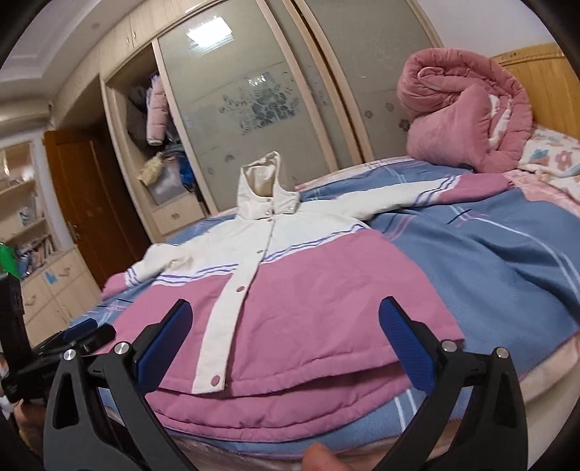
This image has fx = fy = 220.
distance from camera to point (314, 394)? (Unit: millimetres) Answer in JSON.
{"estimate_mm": 173}

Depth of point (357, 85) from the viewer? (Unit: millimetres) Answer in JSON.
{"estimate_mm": 1020}

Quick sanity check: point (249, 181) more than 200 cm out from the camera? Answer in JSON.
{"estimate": false}

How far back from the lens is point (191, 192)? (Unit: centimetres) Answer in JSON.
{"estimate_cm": 140.7}

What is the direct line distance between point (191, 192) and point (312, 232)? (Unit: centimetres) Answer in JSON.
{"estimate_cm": 119.6}

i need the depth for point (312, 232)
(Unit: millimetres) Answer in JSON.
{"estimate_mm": 489}

